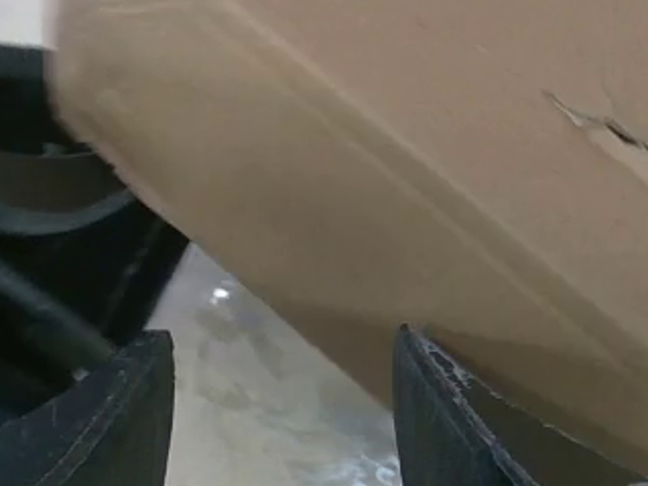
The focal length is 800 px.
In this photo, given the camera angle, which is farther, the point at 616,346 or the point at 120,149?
the point at 120,149

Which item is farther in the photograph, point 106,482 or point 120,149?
point 120,149

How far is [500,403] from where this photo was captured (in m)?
0.11

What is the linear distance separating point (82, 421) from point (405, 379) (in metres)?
0.06

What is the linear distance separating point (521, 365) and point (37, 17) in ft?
0.91

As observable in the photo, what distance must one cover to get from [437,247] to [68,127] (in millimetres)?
98

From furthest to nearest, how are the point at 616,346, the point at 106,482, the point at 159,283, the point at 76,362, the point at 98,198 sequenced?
the point at 159,283
the point at 76,362
the point at 98,198
the point at 616,346
the point at 106,482

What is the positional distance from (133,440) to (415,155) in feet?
0.20

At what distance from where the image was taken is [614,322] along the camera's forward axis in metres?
0.12

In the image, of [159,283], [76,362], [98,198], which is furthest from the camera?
[159,283]

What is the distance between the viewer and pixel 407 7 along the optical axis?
0.489 feet

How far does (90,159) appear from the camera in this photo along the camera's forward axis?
17.6 centimetres

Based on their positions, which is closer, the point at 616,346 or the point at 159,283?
the point at 616,346

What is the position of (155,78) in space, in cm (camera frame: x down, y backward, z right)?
(-3.3, -15.7, -3.3)

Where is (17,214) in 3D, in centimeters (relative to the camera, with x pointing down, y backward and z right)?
(-0.5, -13.9, -5.4)

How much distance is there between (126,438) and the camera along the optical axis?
106 mm

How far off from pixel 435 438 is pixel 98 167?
105 mm

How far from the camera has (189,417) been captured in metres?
0.29

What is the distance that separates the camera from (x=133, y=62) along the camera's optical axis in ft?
0.52

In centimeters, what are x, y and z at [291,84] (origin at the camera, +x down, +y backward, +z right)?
(-2.7, -13.8, -0.6)

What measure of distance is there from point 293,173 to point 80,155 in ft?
0.20

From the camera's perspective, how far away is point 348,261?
0.14 meters

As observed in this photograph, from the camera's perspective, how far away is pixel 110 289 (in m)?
0.20
